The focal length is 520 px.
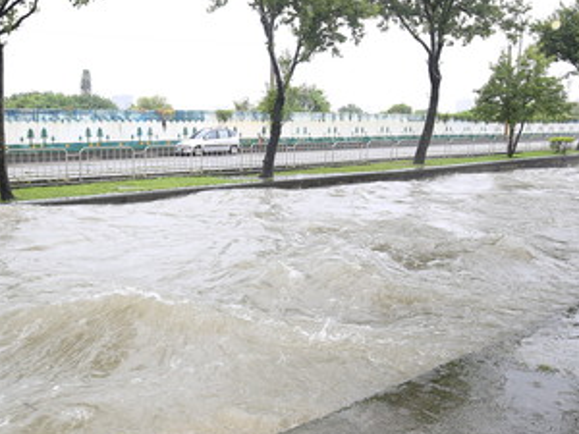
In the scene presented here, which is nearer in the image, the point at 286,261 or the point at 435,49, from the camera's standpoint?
the point at 286,261

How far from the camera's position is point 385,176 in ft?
65.4

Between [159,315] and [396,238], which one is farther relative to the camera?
[396,238]

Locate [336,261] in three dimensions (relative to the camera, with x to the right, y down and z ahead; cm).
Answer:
(62, 63, 770)

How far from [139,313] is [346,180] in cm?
1341

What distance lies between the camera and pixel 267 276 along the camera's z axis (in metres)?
7.04

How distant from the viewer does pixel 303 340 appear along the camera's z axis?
16.3 feet

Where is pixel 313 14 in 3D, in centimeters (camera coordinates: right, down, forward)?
(74, -720, 1841)

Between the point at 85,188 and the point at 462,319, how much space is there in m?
11.2

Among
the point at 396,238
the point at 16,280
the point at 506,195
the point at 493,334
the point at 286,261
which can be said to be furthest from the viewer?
the point at 506,195

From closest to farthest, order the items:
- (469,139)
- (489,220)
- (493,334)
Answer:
(493,334), (489,220), (469,139)

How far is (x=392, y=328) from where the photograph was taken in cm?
539

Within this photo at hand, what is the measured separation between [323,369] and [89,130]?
24861 millimetres

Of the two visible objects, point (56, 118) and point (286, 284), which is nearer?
point (286, 284)

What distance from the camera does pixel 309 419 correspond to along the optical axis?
3.52 meters

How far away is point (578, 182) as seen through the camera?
69.4ft

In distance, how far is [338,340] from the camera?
5003mm

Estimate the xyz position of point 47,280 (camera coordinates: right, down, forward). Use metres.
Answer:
(-3.25, 0.85, 6.54)

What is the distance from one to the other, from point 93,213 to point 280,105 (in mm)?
10046

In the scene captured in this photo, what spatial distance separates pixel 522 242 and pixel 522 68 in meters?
21.9

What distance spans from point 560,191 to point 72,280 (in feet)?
53.6

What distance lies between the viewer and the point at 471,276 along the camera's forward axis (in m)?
7.44

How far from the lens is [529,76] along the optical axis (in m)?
28.3
